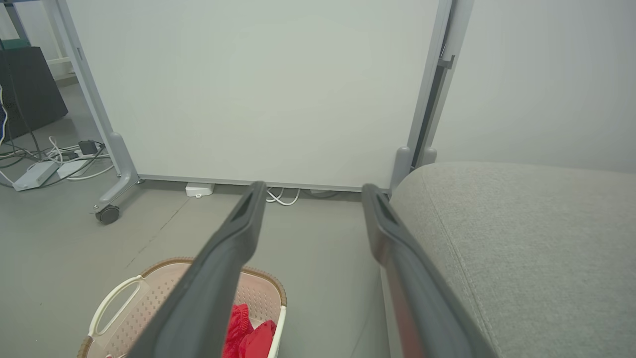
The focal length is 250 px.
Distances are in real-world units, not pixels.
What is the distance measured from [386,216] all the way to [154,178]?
1024 mm

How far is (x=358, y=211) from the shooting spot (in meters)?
0.851

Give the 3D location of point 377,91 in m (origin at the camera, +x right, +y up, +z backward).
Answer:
(0.168, 0.235, -0.665)

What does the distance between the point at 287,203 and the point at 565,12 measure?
90.9cm

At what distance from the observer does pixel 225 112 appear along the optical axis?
73.2cm

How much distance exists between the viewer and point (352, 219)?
82.1cm

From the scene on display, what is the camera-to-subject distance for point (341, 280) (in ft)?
2.052

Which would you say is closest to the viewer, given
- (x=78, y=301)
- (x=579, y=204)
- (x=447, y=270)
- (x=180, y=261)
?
(x=447, y=270)

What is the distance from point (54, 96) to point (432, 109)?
230.0cm

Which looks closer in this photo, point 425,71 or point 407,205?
point 407,205

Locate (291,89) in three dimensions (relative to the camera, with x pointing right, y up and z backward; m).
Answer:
(-0.069, 0.246, -0.681)

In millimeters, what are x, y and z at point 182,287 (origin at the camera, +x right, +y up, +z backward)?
(-35, -29, -63)

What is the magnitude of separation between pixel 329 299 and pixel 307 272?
0.305 ft

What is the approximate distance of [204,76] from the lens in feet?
2.230

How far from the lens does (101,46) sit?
0.655 metres

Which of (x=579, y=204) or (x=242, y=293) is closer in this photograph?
(x=579, y=204)

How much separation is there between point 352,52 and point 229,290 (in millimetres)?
661

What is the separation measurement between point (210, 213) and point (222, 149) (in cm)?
22.2

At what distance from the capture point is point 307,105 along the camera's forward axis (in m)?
0.700

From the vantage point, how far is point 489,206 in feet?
1.058

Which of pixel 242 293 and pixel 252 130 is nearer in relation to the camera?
pixel 242 293

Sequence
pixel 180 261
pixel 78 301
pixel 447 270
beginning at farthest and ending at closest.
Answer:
pixel 78 301
pixel 180 261
pixel 447 270

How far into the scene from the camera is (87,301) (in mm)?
559
